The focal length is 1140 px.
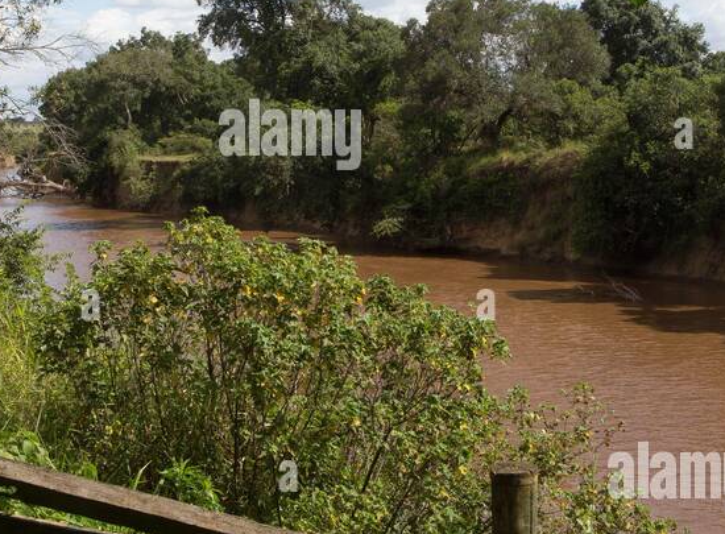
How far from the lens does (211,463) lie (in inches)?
280

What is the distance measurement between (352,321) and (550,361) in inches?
546

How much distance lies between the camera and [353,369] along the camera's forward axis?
22.8ft

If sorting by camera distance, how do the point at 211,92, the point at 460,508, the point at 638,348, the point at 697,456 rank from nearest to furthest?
1. the point at 460,508
2. the point at 697,456
3. the point at 638,348
4. the point at 211,92

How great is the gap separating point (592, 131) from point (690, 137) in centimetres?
603

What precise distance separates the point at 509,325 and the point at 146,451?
17.3 m

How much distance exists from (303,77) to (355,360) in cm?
3897

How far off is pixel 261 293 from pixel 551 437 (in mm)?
2242

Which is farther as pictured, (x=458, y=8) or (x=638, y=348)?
(x=458, y=8)

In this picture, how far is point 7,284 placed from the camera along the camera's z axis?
1304cm

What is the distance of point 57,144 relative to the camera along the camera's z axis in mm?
19680

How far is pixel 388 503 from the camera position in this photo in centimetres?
675

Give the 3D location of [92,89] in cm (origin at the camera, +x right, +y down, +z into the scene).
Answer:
(-1389, -916, 5762)

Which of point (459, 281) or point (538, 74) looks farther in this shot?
point (538, 74)

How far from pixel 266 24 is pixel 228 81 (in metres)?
3.44

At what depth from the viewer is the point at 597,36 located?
41.3 metres

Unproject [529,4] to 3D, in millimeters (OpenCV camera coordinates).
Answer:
(5392, -8531, 37025)

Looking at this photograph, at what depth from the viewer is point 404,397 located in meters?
6.98

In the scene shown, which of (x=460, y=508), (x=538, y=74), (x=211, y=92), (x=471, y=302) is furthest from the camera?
(x=211, y=92)

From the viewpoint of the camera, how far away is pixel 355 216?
40813 mm

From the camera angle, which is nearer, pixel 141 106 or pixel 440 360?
pixel 440 360

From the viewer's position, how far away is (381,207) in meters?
39.6

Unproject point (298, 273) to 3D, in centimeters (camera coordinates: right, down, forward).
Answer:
(-39, 4, 683)
